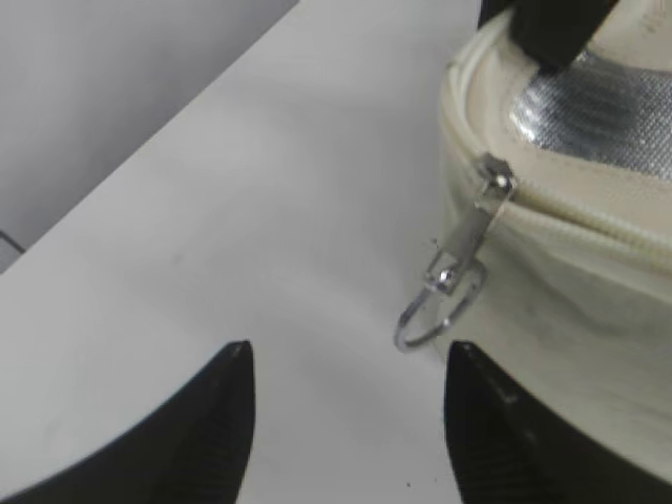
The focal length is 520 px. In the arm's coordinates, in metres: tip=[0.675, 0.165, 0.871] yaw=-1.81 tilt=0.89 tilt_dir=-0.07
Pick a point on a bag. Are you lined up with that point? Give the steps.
Bag: pixel (500, 277)
Spot straight below the gripper: (402, 456)
Error right in the picture: about 0.041 m
Error up in the picture: about 0.039 m
Picture right, in the arm's axes = (cos(yaw), sin(yaw)) = (cos(-1.81), sin(-1.81)) = (-0.237, -0.972)
Picture up, in the arm's axes = (-sin(yaw), cos(yaw)) = (0.972, -0.237)
Move = error right * picture right + error up * picture up = 0.041 * (-0.237, -0.972) + 0.039 * (0.972, -0.237) = (0.028, -0.049) m
Goal = tip + move = (0.675, 0.165) + (0.028, -0.049) = (0.703, 0.116) m
Distance to move = sqrt(0.028^2 + (-0.049)^2) = 0.056 m
Lined up (within 0.02 m)? 0.056 >= 0.02, so no
